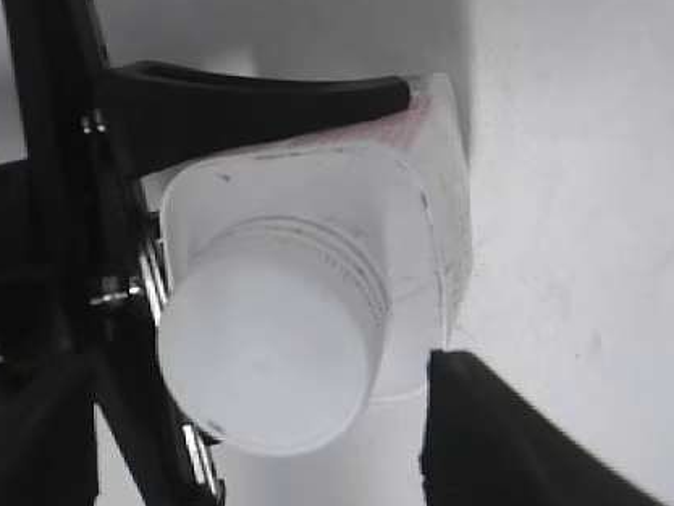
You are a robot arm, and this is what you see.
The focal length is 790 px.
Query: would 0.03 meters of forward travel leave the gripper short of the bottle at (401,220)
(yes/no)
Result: Yes.
